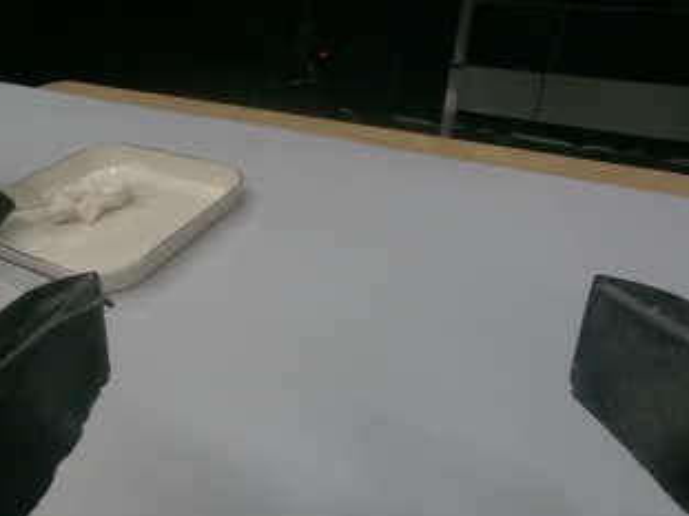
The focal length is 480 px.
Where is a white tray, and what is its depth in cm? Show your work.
Location: (118, 246)
Opposite edges: (14, 261), (223, 165)
Apparent size = √((223 - 14)² + (261 - 165)²) = 230 px
True size ≈ 15.7 cm
Depth = focal length · true size / apparent size = 480 · 15.7 / 230 = 32.8 cm
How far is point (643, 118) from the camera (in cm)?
144.9
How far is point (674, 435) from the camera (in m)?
0.070
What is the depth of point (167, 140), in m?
0.456
